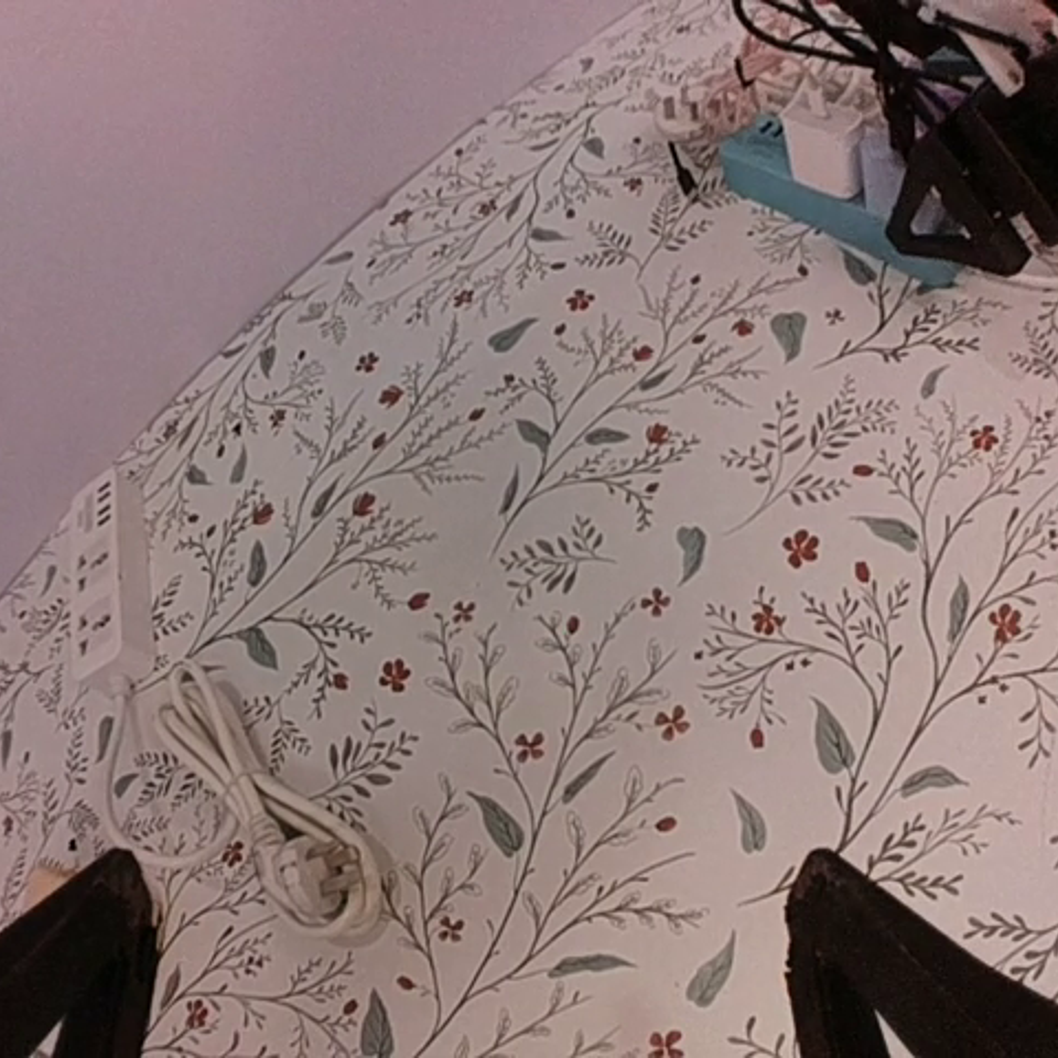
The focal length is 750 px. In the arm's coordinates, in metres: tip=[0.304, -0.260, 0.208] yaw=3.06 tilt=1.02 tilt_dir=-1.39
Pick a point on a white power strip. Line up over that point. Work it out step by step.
White power strip: at (113, 640)
Going straight down, the gripper lands at: (678, 906)
Error right in the image ~ -0.309 m
Error up in the image ~ 0.144 m
Image right, in the arm's axes = (cos(yaw), sin(yaw)) = (cos(3.06), sin(3.06)) = (-0.997, 0.082)
Image up, in the arm's axes = (-sin(yaw), cos(yaw)) = (-0.082, -0.997)
Move = error right * image right + error up * image up = -0.309 * (-0.997, 0.082) + 0.144 * (-0.082, -0.997) = (0.296, -0.169) m
New position = tip + move = (0.304, -0.260) + (0.296, -0.169) = (0.600, -0.429) m
Length of the move = sqrt(0.296**2 + (-0.169)**2) = 0.341 m
Lined up before the move (within 0.02 m)? 0.341 >= 0.02, so no
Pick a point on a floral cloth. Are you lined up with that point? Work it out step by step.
Floral cloth: at (638, 549)
Going straight down, the gripper lands at: (678, 906)
Error right in the image ~ -0.004 m
Error up in the image ~ 0.157 m
Image right, in the arm's axes = (cos(yaw), sin(yaw)) = (cos(3.06), sin(3.06)) = (-0.997, 0.082)
Image up, in the arm's axes = (-sin(yaw), cos(yaw)) = (-0.082, -0.997)
Move = error right * image right + error up * image up = -0.004 * (-0.997, 0.082) + 0.157 * (-0.082, -0.997) = (-0.009, -0.157) m
New position = tip + move = (0.304, -0.260) + (-0.009, -0.157) = (0.295, -0.417) m
Length of the move = sqrt((-0.009)**2 + (-0.157)**2) = 0.157 m
Lined up (within 0.02 m)? 0.157 >= 0.02, so no
